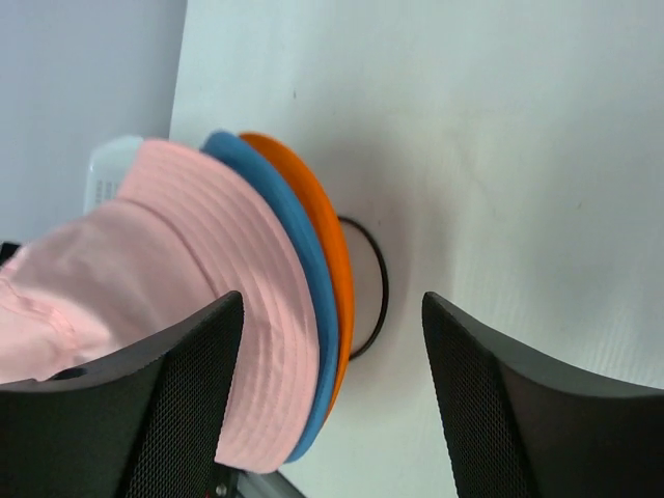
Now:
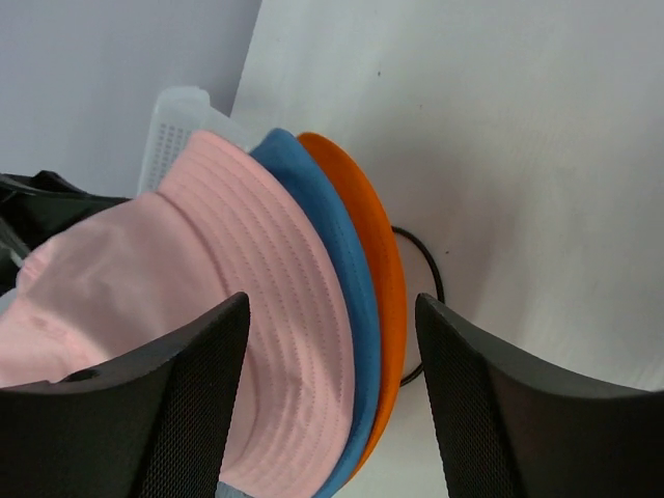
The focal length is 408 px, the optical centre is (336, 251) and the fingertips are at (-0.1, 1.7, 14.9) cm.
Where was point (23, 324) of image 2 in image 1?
[10, 309]
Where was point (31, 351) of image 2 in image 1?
[18, 340]
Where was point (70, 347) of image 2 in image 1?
[57, 324]
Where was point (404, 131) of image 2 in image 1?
[324, 135]
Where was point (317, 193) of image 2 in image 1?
[263, 175]
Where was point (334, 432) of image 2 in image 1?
[306, 365]
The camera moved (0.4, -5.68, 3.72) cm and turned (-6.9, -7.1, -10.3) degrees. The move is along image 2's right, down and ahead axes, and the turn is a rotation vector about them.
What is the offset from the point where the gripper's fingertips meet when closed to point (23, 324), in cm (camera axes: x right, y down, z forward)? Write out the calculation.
In image 1: (10, 309)
Lens distortion: small
Corrected for the turn = (10, 309) rotated by (6.9, 7.1, 10.3) degrees = (86, 207)
Parallax in y = 207 - 324 = -117 px
Pixels from centre = 207 - 251 = -44 px
Depth = (focal length × move down - pixels from centre × move ahead) / parallax = (408 × (-5.68) - (-44) × 3.72) / (-117) = (-2317.44 - (-163.68)) / (-117) = -2153.76 / (-117) = 18.4 cm
Right of the camera ≈ -14.4 cm
Down from the camera ≈ 3.4 cm
Offset = (right, down, depth) - fingertips = (-14.4, 3.4, 18.4) - (-0.1, 1.7, 14.9) = (-14.3, 1.7, 3.5) cm
Between the fingers? no
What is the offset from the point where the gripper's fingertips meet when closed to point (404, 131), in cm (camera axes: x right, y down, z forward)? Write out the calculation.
In image 1: (324, 135)
Lens distortion: small
Corrected for the turn = (324, 135) rotated by (6.9, 7.1, 10.3) degrees = (402, 83)
Parallax in y = 83 - 131 = -48 px
Pixels from centre = 83 - 251 = -168 px
Depth = (focal length × move down - pixels from centre × move ahead) / parallax = (408 × (-5.68) - (-168) × 3.72) / (-48) = (-2317.44 - (-624.96)) / (-48) = -1692.48 / (-48) = 35.3 cm
Right of the camera = (x - centre x) × depth / focal length = (404 - 336) × 35.3 / 408 = 5.9 cm
Down from the camera = (y - centre y) × depth / focal length = (131 - 251) × 35.3 / 408 = -10.4 cm
Offset = (right, down, depth) - fingertips = (5.9, -10.4, 35.3) - (-0.1, 1.7, 14.9) = (6.0, -12.1, 20.4) cm
Between the fingers? no
